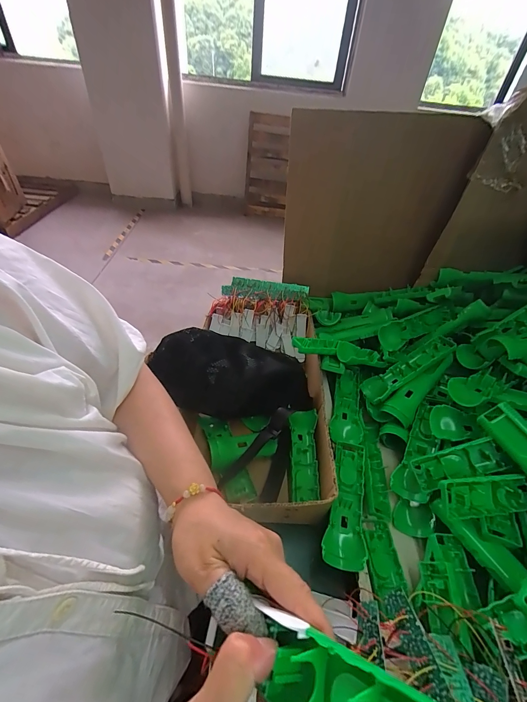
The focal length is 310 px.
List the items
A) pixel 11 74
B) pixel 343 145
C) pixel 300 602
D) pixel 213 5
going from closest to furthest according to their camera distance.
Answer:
pixel 300 602
pixel 343 145
pixel 11 74
pixel 213 5

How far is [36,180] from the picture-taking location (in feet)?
4.948

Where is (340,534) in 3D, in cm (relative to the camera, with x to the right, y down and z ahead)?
(9.7, 23.1, 38.9)

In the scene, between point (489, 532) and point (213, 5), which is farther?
point (213, 5)

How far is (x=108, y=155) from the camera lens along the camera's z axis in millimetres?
1449

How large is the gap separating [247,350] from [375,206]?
42.1cm

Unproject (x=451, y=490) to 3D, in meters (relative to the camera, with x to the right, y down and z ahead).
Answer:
(0.212, 0.158, 0.350)

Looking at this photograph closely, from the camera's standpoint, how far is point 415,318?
53.2 centimetres

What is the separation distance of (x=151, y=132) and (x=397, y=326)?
1402 mm

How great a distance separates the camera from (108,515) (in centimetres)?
21.8

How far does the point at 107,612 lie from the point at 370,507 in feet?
1.071

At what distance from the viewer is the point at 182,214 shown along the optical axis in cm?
191.3

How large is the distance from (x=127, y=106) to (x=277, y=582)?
5.201 ft

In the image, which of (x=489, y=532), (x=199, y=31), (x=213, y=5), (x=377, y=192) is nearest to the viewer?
(x=489, y=532)

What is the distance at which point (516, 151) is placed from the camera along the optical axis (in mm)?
445

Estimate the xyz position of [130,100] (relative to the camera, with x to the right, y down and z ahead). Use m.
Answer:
(-0.507, -0.955, 1.176)

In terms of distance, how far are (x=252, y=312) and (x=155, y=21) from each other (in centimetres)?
99.7

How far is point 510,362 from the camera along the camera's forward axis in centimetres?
45.3

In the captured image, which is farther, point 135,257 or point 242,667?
point 135,257

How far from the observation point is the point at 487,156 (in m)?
0.446

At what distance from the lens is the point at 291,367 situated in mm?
526

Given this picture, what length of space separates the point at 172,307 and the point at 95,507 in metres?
1.675

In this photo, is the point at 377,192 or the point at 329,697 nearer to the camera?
the point at 329,697
